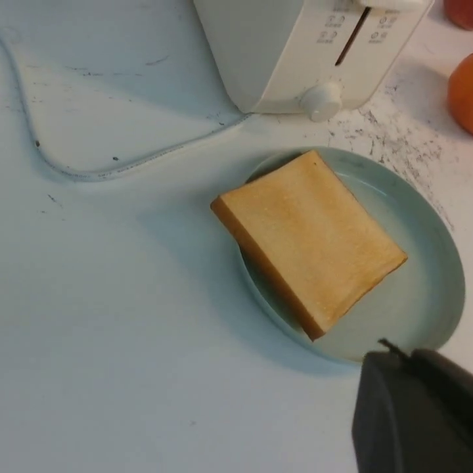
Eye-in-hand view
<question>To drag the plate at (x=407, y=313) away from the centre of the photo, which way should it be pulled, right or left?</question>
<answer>Right</answer>
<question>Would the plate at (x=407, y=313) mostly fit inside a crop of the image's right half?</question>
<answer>Yes</answer>
